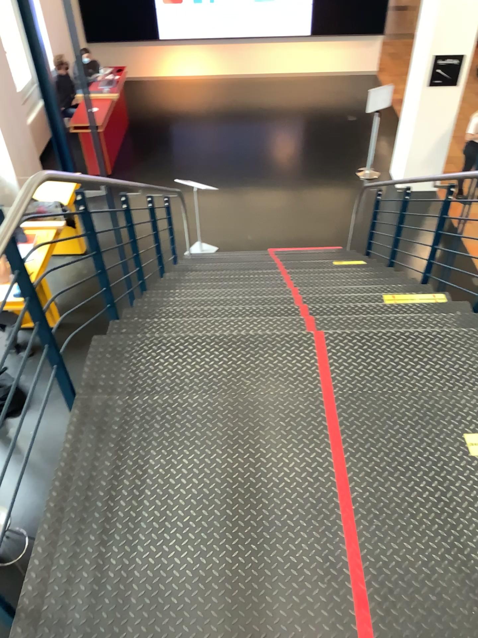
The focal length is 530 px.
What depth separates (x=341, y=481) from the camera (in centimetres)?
204

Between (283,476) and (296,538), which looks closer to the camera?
(296,538)

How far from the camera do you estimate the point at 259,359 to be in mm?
2576

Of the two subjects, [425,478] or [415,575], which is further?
[425,478]

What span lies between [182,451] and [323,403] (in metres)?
0.62

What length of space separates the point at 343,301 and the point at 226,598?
2.15m

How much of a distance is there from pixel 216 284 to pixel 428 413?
2292 mm

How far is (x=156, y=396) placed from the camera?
240 cm

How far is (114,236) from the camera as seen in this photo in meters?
3.16

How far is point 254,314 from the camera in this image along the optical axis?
3.28 meters

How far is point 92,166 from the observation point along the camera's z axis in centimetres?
332

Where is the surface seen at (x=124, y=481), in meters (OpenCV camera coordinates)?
(-0.45, 0.66, 2.08)

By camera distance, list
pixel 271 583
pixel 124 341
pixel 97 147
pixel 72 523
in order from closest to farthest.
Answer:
pixel 271 583
pixel 72 523
pixel 124 341
pixel 97 147

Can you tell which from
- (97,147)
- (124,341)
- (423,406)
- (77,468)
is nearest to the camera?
(77,468)

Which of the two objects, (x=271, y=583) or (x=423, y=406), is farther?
(x=423, y=406)

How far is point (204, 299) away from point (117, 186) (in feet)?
3.44

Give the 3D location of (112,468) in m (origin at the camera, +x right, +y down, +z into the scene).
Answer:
(-0.50, 0.63, 2.12)

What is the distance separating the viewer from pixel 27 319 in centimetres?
203

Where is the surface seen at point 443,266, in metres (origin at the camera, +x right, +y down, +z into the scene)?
(1.56, -0.35, 4.03)

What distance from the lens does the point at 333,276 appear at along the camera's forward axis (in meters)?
4.48

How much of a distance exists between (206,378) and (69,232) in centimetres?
95

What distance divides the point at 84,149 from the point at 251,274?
1.86 m

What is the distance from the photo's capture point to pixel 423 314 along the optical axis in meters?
3.00
